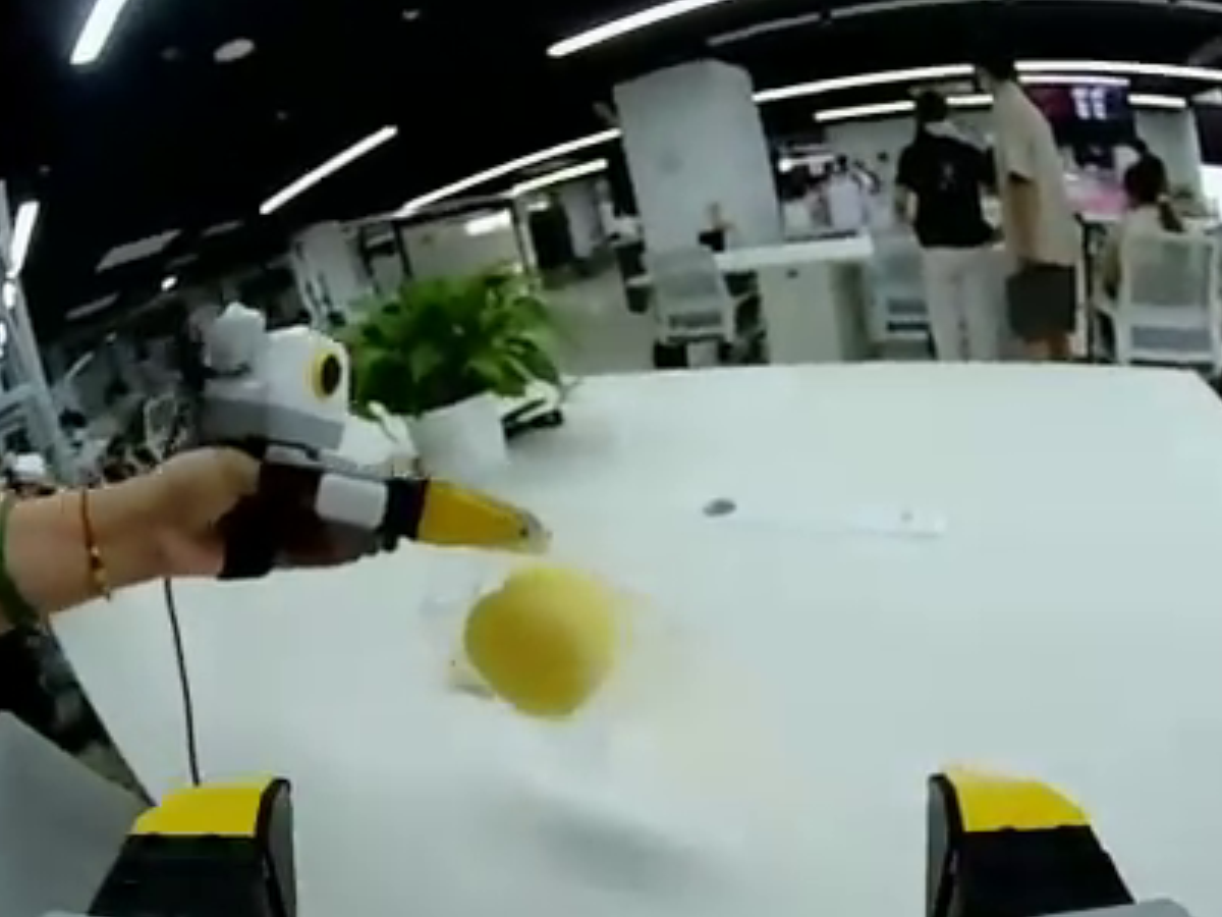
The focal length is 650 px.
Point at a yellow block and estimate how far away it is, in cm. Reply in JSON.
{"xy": [539, 640], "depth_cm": 30.3}
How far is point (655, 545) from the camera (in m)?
0.680
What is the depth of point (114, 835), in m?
0.339
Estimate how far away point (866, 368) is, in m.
1.098
